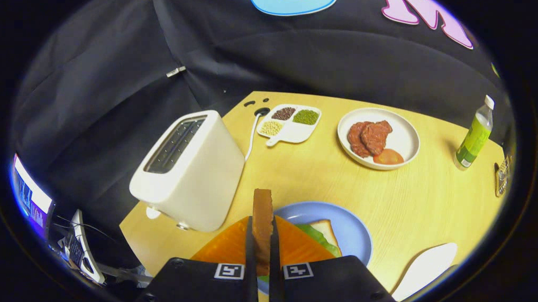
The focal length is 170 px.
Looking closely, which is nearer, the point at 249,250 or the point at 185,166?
the point at 249,250

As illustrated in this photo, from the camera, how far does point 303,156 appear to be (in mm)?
375

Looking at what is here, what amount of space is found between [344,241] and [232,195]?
0.225 m

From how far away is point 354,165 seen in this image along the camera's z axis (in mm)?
324

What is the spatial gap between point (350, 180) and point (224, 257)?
0.285 meters

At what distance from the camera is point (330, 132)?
41.2cm

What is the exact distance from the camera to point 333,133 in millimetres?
404

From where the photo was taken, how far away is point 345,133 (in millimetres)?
376

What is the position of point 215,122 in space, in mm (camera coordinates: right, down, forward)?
(-92, -56, 285)

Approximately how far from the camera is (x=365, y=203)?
10.13 inches

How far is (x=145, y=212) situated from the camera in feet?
1.192

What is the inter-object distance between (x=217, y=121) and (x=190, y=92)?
71.7 centimetres

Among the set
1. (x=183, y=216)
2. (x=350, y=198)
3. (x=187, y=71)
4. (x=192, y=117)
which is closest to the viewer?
(x=183, y=216)

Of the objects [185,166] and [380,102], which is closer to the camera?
[185,166]

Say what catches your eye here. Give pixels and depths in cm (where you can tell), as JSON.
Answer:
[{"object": "green bottle", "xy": [474, 137]}, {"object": "blue plate", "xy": [352, 228], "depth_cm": 22.3}, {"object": "white cord", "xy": [253, 134]}, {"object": "wooden table", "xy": [413, 200]}, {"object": "white plate", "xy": [400, 134], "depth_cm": 33.5}, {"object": "small white divided dish", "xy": [291, 132], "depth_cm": 43.1}]

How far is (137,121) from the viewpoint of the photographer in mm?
632

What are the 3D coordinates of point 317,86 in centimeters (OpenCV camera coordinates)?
(17.2, -26.2, 55.9)

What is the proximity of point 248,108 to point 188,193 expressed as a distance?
476 mm
